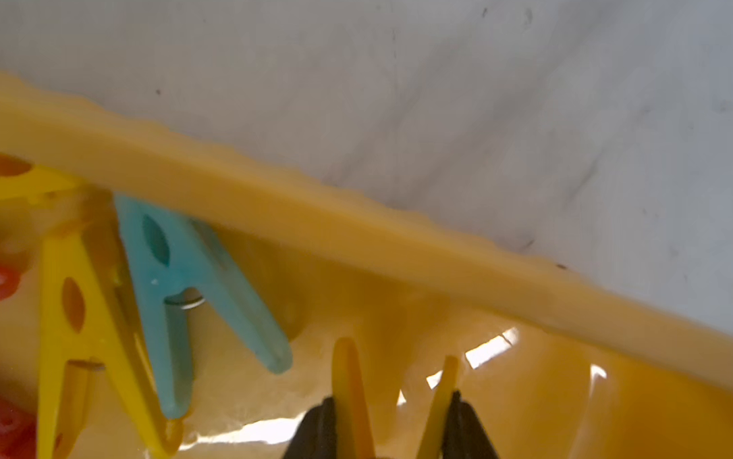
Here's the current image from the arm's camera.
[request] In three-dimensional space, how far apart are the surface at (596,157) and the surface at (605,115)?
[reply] 10 mm
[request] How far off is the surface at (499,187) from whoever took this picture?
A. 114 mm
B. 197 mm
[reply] A.
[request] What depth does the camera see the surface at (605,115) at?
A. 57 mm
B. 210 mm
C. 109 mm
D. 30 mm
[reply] C.
